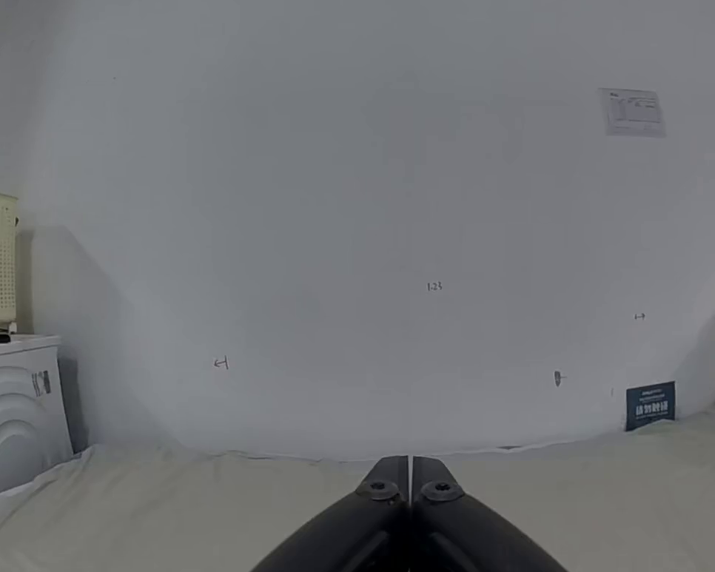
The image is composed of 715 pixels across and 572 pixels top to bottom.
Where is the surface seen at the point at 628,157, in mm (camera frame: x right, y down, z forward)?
(804, -389, 1043)

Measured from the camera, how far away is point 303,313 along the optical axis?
1.186 metres

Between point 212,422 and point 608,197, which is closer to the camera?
point 608,197

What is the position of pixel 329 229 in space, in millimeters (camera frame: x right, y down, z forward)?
(-80, -160, 1178)

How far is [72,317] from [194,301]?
1.799 ft

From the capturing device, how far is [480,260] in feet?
3.651

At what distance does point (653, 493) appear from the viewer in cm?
62.5

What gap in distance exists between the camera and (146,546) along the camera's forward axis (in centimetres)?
62.4

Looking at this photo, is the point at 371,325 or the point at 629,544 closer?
the point at 629,544

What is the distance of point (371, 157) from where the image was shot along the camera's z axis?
1.162 metres

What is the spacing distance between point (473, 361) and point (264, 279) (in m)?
0.633

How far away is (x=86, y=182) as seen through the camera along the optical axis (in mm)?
1325

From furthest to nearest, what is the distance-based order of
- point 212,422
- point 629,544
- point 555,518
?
point 212,422 > point 555,518 > point 629,544

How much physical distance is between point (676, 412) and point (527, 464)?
1.865ft

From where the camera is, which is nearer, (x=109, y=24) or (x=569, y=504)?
(x=569, y=504)

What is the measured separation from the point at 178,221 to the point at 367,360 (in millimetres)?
725

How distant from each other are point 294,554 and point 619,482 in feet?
3.052

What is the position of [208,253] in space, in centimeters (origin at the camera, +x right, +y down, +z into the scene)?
(-45.5, -9.6, 123.6)

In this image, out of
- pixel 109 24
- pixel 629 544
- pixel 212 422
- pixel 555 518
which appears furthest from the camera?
pixel 109 24

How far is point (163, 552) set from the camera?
0.613 m

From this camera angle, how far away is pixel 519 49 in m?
1.095

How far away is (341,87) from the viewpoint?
1.177m

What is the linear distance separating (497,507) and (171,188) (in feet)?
4.155
